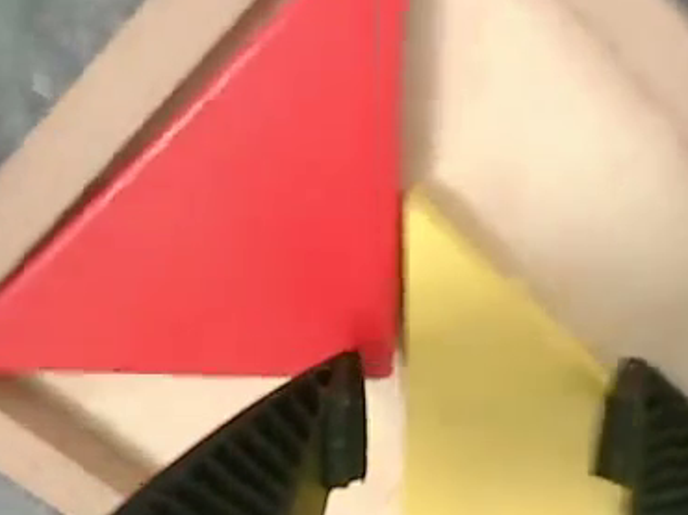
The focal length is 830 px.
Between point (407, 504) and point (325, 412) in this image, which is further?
point (407, 504)

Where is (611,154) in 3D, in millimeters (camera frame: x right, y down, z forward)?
(40, -16, 124)

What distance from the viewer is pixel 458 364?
0.436 feet

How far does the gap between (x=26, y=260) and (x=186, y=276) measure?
0.077 feet

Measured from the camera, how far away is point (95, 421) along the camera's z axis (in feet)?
0.484

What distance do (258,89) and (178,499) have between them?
0.055 meters

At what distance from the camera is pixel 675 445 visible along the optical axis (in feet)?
0.333

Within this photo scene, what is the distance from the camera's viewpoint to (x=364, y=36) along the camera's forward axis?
0.374ft

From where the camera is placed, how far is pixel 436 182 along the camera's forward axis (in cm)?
12.7

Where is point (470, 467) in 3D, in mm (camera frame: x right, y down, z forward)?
(21, 36, 141)

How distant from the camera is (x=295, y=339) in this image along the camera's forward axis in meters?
0.135

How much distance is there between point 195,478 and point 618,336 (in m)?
0.073

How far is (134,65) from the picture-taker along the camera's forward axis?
0.380 feet

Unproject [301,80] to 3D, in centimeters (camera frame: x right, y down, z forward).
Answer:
(-0.6, -2.5, 11.7)

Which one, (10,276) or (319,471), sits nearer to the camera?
(319,471)

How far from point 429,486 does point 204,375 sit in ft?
0.138

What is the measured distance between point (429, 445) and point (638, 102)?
6.5 centimetres

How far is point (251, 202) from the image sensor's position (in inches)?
4.92

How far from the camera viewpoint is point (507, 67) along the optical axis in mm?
119

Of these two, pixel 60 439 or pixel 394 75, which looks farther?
pixel 60 439

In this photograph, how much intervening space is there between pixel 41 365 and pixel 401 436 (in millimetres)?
59
